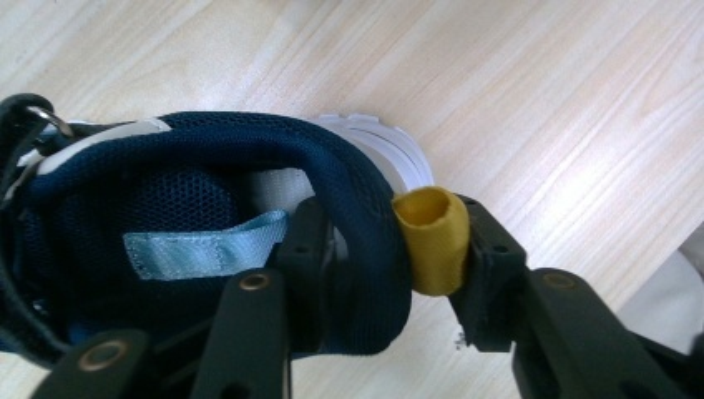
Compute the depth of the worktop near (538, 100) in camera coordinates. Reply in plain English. Estimated at 185 millimeters.
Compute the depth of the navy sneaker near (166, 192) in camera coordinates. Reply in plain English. Estimated at 90 millimeters.
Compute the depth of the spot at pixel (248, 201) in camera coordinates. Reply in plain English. Estimated at 104 millimeters.
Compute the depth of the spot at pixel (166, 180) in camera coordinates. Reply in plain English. Estimated at 90 millimeters.
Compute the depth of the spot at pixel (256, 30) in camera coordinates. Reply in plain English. Estimated at 167 millimeters.
